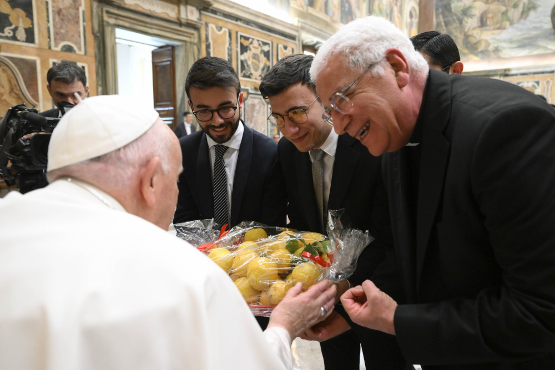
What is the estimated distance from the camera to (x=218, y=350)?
1.05 metres

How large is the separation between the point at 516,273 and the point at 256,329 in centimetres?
79

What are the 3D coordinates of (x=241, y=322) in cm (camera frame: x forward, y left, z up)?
(114, 10, -38)

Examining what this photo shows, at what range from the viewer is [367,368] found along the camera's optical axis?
2211mm

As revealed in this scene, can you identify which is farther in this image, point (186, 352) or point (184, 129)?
point (184, 129)

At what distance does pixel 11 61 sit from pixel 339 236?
21.1 feet

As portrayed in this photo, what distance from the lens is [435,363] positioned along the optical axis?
1.44m

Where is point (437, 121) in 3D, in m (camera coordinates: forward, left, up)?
(1.42, -0.55, 0.22)

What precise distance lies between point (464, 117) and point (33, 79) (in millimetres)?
6936

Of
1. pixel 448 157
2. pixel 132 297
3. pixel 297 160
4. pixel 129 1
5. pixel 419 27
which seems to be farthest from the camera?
pixel 419 27

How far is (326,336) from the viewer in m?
1.90

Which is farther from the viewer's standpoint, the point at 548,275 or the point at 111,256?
the point at 548,275

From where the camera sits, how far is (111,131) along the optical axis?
4.06ft

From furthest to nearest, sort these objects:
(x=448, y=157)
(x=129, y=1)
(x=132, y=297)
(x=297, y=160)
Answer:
(x=129, y=1)
(x=297, y=160)
(x=448, y=157)
(x=132, y=297)

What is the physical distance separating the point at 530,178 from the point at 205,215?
6.15ft

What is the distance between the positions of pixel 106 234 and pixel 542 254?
1192 millimetres

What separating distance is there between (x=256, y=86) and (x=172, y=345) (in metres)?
10.9

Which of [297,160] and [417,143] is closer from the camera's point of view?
[417,143]

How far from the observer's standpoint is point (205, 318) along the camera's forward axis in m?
1.01

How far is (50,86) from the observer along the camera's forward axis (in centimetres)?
398

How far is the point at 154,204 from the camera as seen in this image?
1.31 metres

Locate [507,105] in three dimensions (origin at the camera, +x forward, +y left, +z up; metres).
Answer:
(1.22, -0.68, 0.24)

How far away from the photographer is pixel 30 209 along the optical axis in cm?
109
